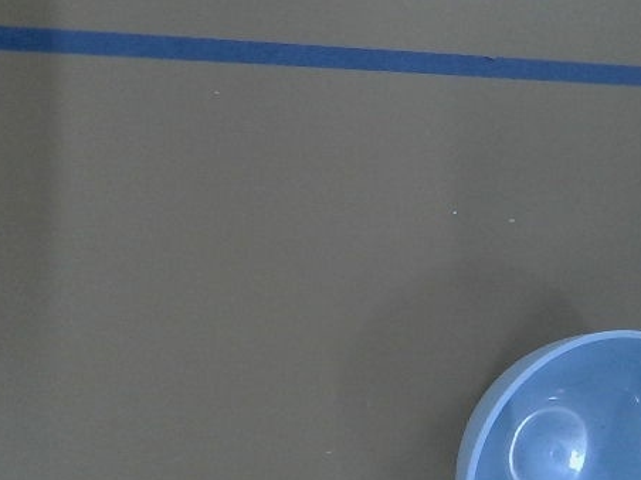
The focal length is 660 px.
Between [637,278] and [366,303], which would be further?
[637,278]

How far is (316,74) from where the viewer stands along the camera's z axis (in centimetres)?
29.9

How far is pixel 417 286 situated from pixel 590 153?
0.362ft

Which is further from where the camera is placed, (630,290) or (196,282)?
(630,290)

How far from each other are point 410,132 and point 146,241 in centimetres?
12.7

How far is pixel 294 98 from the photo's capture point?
29.7cm

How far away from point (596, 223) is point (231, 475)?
21.1 centimetres

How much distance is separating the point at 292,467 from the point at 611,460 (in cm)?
15.1

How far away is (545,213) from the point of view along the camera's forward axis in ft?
1.032

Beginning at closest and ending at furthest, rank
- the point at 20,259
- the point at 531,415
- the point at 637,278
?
the point at 20,259, the point at 531,415, the point at 637,278

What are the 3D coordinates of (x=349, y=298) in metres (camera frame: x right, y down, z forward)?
(0.013, 0.027, 0.299)

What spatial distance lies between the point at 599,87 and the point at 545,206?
2.60 inches

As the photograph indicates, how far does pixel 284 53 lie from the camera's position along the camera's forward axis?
296 millimetres

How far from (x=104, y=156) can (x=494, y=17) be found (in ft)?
0.618

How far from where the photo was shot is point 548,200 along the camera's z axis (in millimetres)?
315

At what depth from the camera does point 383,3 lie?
0.304m

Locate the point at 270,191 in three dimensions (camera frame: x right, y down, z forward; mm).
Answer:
(-22, -21, 294)

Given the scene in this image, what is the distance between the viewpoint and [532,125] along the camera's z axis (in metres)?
0.315

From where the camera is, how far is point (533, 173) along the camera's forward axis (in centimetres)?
31.4

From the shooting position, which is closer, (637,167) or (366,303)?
(366,303)

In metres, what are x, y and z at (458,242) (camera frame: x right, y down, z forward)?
(0.065, 0.001, 0.307)

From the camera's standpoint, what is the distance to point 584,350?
0.274 metres

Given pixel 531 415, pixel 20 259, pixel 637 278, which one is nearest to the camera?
pixel 20 259
